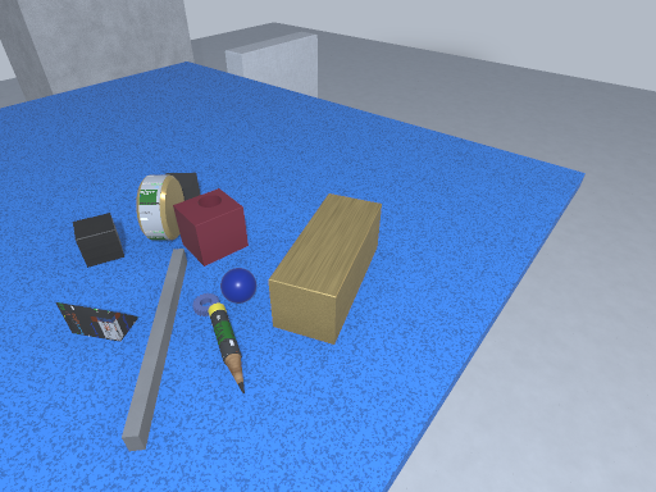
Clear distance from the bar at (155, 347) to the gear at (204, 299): 1.9cm
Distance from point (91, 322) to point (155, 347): 7.9cm
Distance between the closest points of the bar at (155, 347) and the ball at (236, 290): 5.0cm
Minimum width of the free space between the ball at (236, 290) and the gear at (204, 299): 0.7cm
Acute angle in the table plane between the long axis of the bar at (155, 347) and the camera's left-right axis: 83°
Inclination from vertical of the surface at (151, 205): 36°
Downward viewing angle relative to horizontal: 38°
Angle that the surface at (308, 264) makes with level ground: 0°
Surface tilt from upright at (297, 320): 0°
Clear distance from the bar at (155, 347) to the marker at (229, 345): 3.7cm
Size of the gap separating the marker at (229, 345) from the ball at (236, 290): 0.8cm
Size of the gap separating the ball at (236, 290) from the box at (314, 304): 3.4cm
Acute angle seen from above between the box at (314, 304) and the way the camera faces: 19°
